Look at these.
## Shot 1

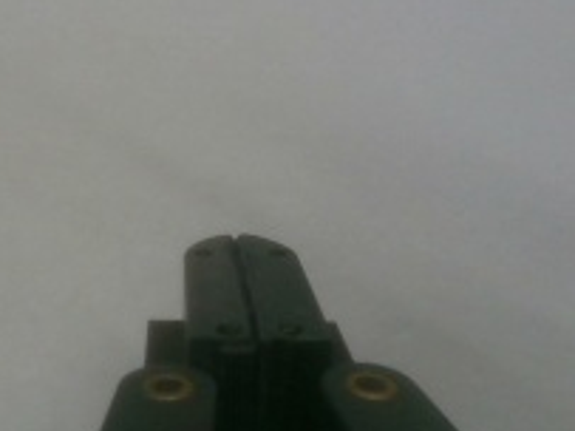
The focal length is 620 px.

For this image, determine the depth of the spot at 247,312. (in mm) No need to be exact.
Roughly 88 mm from the viewpoint.

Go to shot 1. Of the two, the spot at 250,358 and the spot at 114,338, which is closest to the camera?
The spot at 250,358 is closer to the camera.

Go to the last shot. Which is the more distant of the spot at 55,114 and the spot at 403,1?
The spot at 403,1 is deeper.

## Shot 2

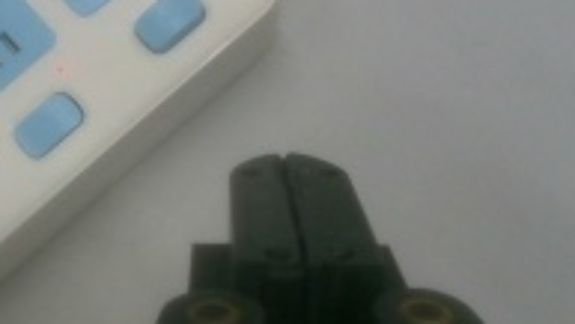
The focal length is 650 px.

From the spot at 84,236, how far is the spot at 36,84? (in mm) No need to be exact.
Best guess: 47 mm.

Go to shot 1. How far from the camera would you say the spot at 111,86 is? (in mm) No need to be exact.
It's about 185 mm away.

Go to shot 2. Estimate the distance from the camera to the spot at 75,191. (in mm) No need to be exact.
168 mm from the camera.

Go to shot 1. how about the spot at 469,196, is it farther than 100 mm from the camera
Yes

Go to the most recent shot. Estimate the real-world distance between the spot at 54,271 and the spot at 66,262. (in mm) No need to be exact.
I get 4 mm.

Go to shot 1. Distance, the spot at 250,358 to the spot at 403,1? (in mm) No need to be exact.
Roughly 162 mm.

